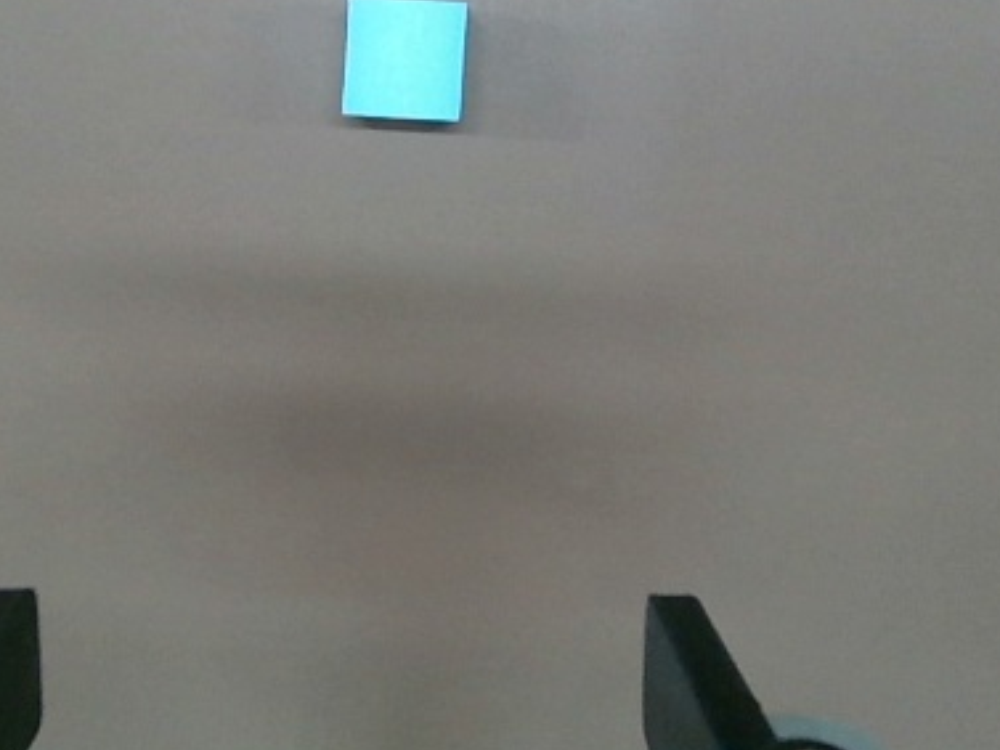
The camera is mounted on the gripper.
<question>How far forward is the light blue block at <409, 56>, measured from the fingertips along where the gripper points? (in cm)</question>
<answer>37.9</answer>
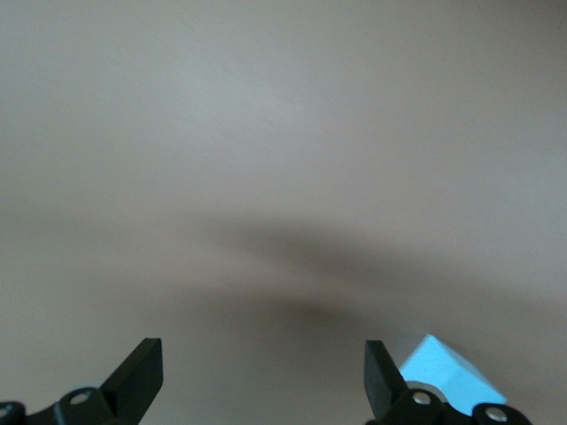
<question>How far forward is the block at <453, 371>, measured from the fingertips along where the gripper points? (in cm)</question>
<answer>17.4</answer>
